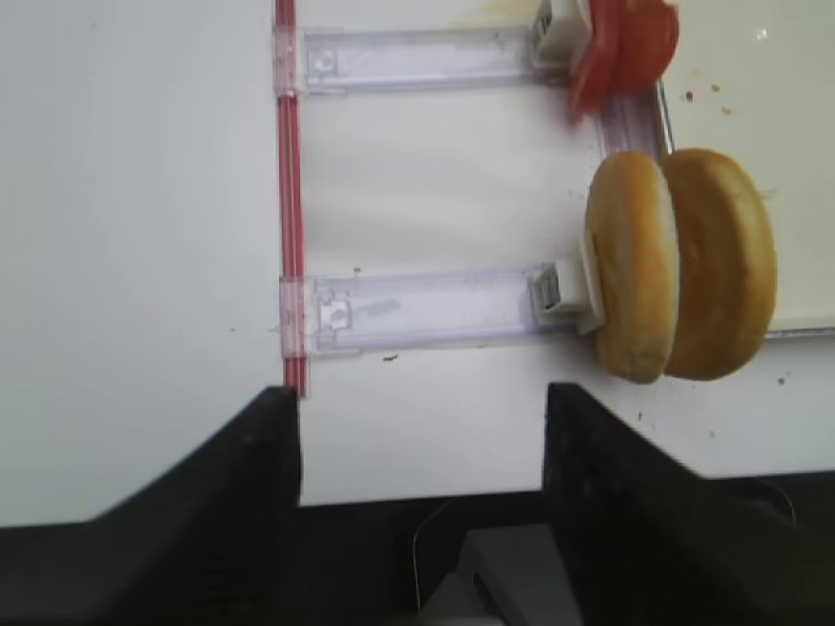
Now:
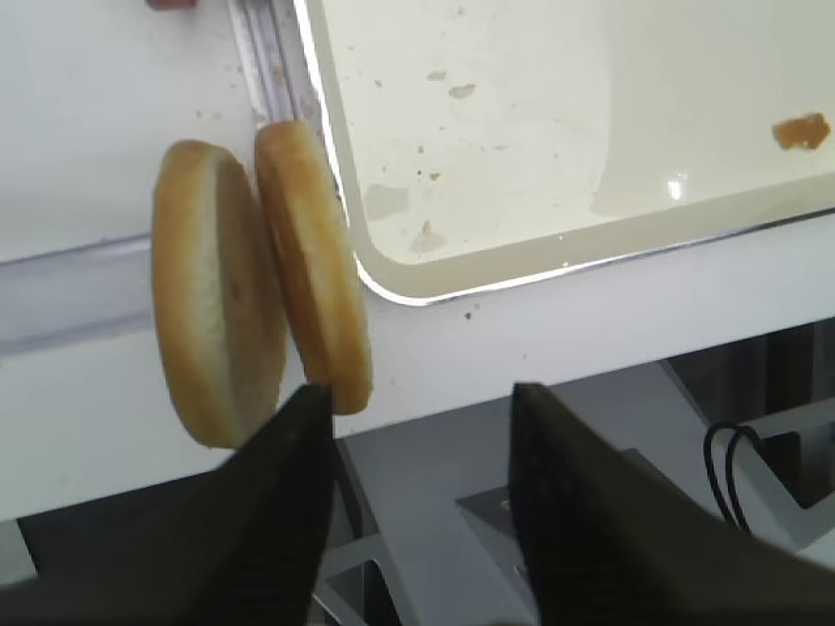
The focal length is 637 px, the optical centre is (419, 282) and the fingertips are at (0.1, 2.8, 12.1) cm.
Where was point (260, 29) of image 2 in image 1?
[614, 129]
